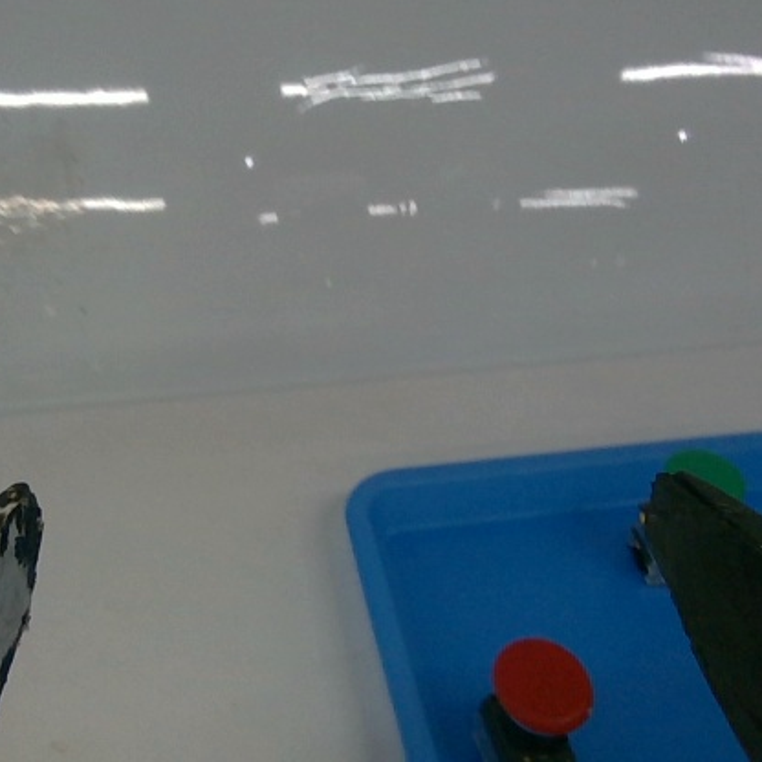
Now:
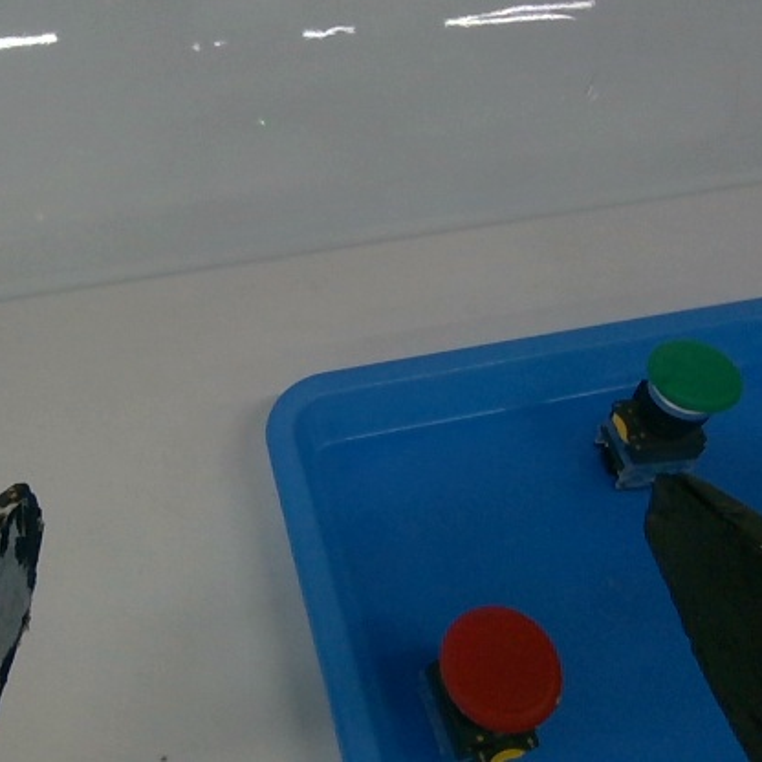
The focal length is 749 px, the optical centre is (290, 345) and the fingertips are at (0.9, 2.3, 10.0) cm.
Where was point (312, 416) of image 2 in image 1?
[383, 504]
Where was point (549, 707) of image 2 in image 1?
[583, 715]
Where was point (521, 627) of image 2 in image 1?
[559, 653]
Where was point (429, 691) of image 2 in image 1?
[482, 729]
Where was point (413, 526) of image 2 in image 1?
[469, 601]
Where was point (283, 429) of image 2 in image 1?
[359, 512]
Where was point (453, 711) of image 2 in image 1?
[503, 733]
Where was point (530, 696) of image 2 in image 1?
[566, 704]
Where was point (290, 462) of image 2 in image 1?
[365, 537]
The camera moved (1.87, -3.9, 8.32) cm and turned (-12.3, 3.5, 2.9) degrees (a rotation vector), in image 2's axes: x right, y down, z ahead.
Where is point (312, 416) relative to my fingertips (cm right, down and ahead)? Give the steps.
Same point in image 1: (383, 504)
Lens distortion: small
With the camera's turn undone = (383, 504) rotated by (12.3, -3.5, -2.9) degrees = (339, 337)
Shift in y = 337 − 416 = -79 px
Pixels from centre = 337 − 345 = -8 px
Depth = (focal length × move down − pixels from centre × move ahead) / shift = (749 × (-3.9) − (-8) × 8.32) / (-79) = (-2921.1 − (-66.56)) / (-79) = -2854.54 / (-79) = 36.1 cm
Right of the camera = (x − centre x) × depth / focal length = (312 − 290) × 36.1 / 749 = 1.1 cm
Down from the camera = (y − centre y) × depth / focal length = (416 − 345) × 36.1 / 749 = 3.4 cm
From the fingertips = (right, down, depth) − fingertips = (1.1, 3.4, 36.1) − (0.9, 2.3, 10.0) = (0.2, 1.1, 26.1) cm
Between the fingers? no
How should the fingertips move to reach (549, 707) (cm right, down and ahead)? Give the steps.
Same point in image 1: (583, 715)
Lens distortion: small
With the camera's turn undone = (583, 715) rotated by (12.3, -3.5, -2.9) degrees = (525, 514)
Shift in y = 514 − 707 = -193 px
Pixels from centre = 514 − 345 = 169 px
Depth = (focal length × move down − pixels from centre × move ahead) / shift = (749 × (-3.9) − 169 × 8.32) / (-193) = (-2921.1 − 1406.08) / (-193) = -4327.18 / (-193) = 22.4 cm
Right of the camera = (x − centre x) × depth / focal length = (549 − 290) × 22.4 / 749 = 7.7 cm
Down from the camera = (y − centre y) × depth / focal length = (707 − 345) × 22.4 / 749 = 10.8 cm
From the fingertips = (right, down, depth) − fingertips = (7.7, 10.8, 22.4) − (0.9, 2.3, 10.0) = (6.8, 8.5, 12.4) cm
Between the fingers? no
